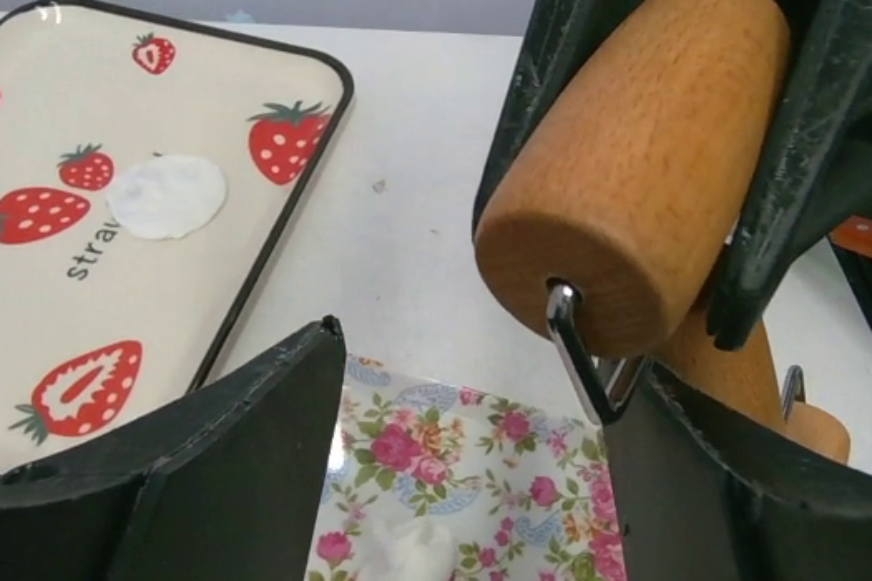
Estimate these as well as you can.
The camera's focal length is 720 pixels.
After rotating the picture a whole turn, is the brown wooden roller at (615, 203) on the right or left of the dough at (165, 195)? right
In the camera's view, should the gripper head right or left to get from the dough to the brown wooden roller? right
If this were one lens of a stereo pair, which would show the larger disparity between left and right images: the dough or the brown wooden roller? the brown wooden roller
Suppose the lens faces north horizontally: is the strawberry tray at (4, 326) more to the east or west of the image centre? west
